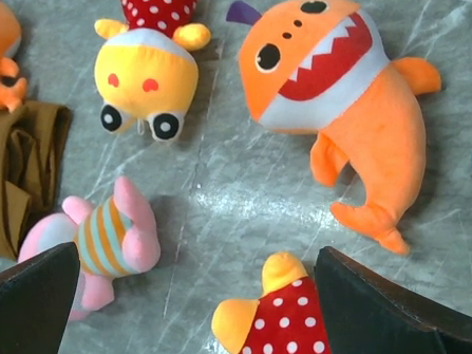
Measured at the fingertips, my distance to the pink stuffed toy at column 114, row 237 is 286 mm.
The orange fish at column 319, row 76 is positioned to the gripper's right.
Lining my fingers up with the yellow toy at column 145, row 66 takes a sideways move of 61 mm left.
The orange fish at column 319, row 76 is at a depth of 311 mm.
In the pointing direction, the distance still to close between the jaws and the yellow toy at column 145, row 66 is 294 mm.
